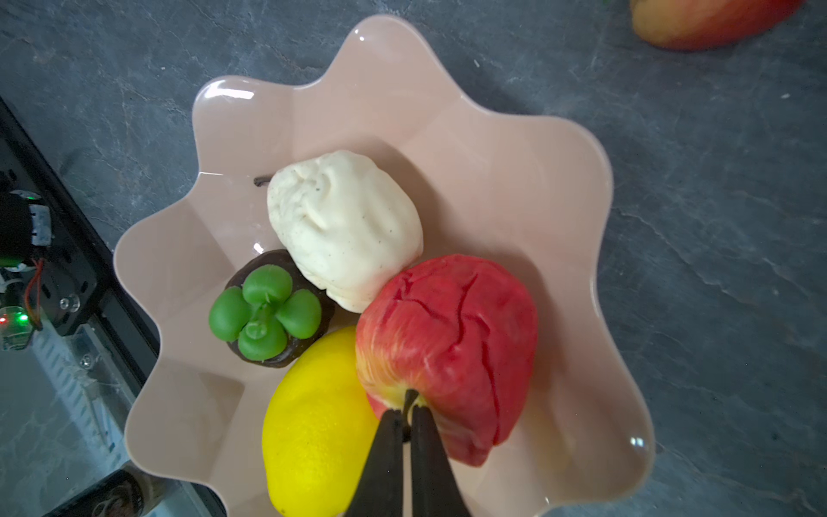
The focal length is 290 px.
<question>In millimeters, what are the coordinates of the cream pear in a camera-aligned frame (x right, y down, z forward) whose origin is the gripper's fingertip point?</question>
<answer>-24, -63, 25</answer>
